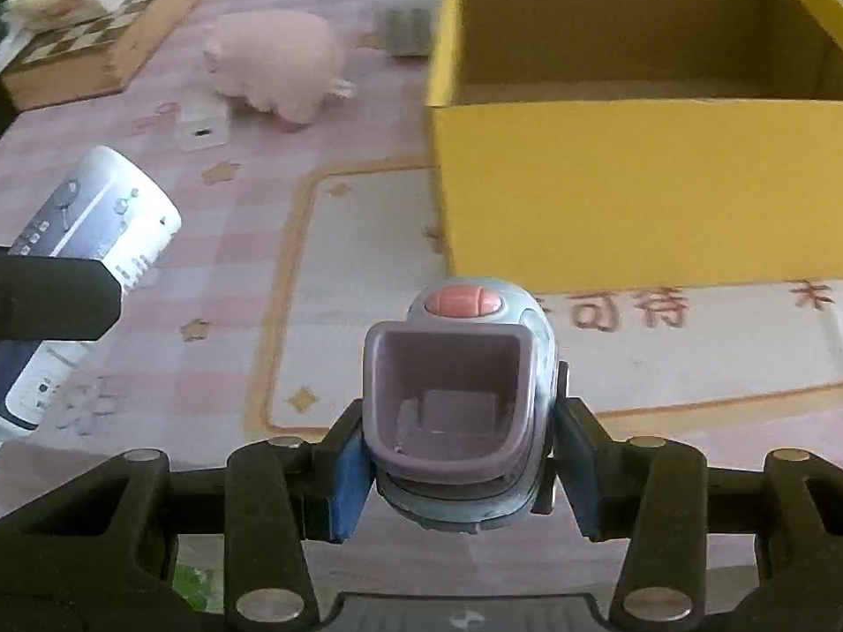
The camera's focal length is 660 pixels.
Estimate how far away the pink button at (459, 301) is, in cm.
14.6
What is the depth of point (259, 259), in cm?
38.3
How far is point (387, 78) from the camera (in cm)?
51.5
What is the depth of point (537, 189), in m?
0.291
